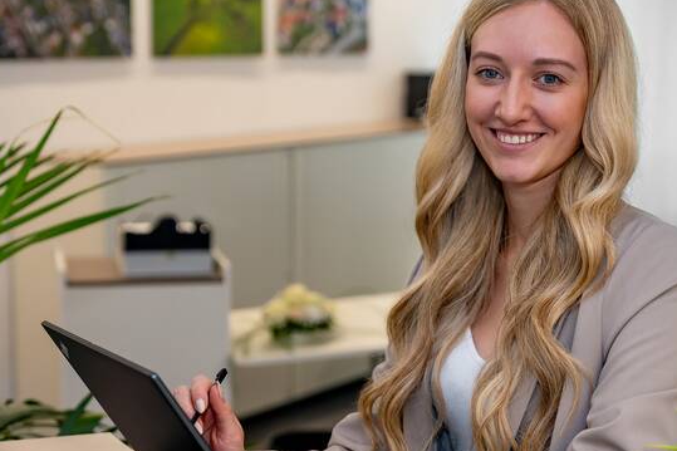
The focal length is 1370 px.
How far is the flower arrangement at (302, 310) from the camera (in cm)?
479.7
